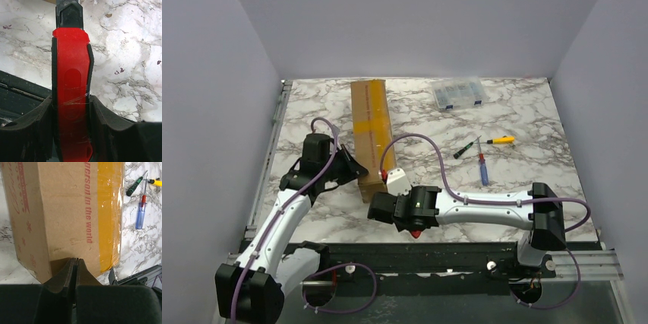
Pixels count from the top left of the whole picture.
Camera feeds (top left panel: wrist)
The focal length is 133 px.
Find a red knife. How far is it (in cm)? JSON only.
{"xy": [70, 67], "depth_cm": 10.5}
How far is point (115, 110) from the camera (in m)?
0.29
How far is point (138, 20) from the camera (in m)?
0.24
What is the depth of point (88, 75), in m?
0.11
